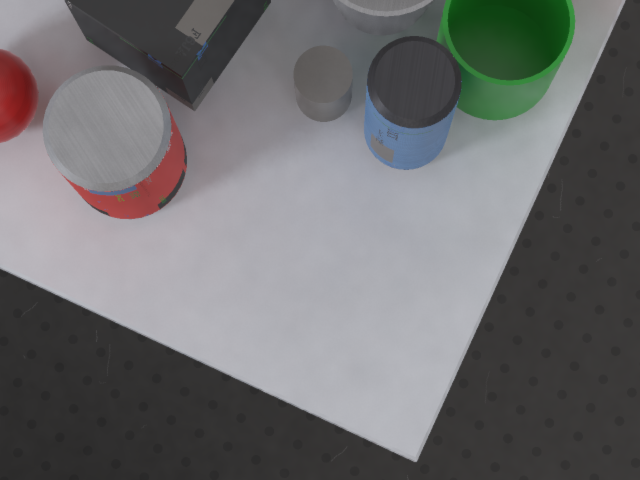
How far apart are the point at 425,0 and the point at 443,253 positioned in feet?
0.545

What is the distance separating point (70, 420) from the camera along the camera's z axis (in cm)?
176.8

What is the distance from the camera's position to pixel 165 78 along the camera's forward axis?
102.8 centimetres

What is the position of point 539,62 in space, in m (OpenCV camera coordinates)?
(0.140, -0.113, 1.075)

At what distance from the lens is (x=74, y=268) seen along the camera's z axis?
1064 millimetres

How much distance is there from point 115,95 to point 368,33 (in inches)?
7.67

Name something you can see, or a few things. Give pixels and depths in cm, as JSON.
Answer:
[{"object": "can", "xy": [410, 101], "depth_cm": 94.0}]

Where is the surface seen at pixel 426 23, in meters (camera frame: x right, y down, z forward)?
(0.068, -0.139, 1.084)

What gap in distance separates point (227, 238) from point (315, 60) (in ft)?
0.419

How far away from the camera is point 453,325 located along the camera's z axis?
105.6 cm

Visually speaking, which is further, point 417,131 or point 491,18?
point 491,18

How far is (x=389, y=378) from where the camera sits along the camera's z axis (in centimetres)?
105.2

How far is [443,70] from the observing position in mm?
942

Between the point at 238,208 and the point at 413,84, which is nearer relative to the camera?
the point at 413,84

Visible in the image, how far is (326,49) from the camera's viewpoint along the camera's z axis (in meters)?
1.028

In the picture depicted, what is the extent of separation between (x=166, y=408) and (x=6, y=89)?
31.09 inches

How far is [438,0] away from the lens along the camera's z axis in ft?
3.564
